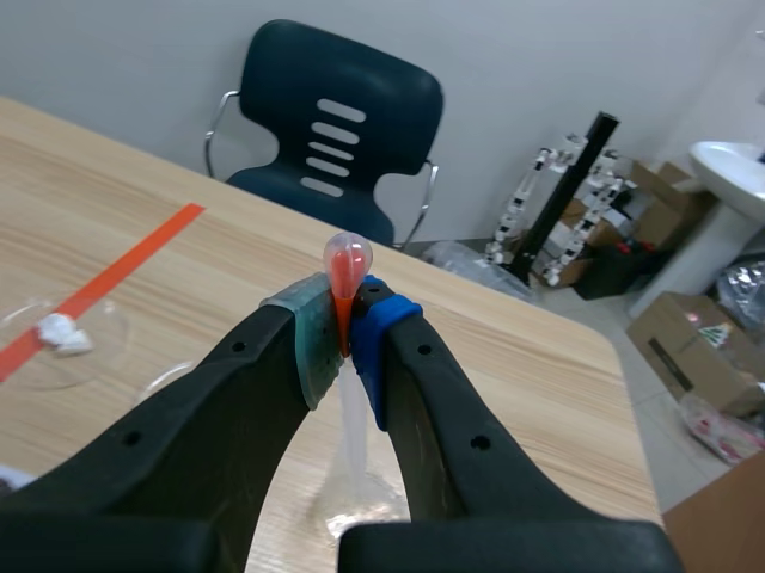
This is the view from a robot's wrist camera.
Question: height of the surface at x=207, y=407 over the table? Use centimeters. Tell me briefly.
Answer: It's 26.4 cm up.

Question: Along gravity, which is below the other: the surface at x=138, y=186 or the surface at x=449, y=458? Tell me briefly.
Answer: The surface at x=138, y=186 is lower.

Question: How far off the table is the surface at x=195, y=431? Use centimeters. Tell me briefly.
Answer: Its height is 26.3 cm.

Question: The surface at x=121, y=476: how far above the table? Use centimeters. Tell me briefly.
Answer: Its height is 26.7 cm.

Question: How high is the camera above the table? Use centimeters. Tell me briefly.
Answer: It's 33.0 cm up.

